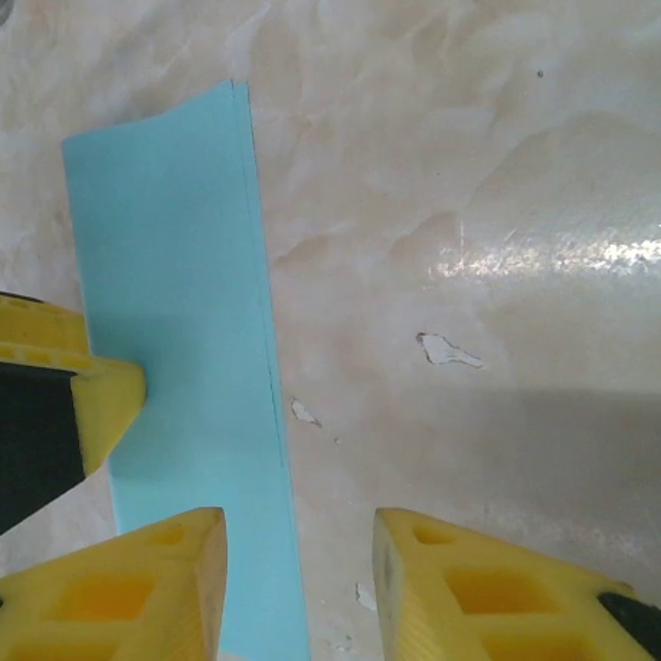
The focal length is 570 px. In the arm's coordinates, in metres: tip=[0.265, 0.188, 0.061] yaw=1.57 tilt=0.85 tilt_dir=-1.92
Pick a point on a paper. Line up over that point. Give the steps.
Paper: at (163, 186)
Going straight down, the gripper lands at: (467, 447)
Error right in the image ≈ -0.121 m
Error up in the image ≈ 0.062 m
Image right, in the arm's axes = (cos(yaw), sin(yaw)) = (cos(1.57), sin(1.57)) = (0.001, 1.000)
Image up, in the arm's axes = (-sin(yaw), cos(yaw)) = (-1.000, 0.001)
Move = error right * image right + error up * image up = -0.121 * (0.001, 1.000) + 0.062 * (-1.000, 0.001) = (-0.062, -0.121) m
Target = tip + move = (0.265, 0.188) + (-0.062, -0.121) = (0.203, 0.067) m
Length of the move = sqrt((-0.062)^2 + (-0.121)^2) = 0.136 m
Lined up before the move (within 0.02 m)? 0.136 >= 0.02, so no
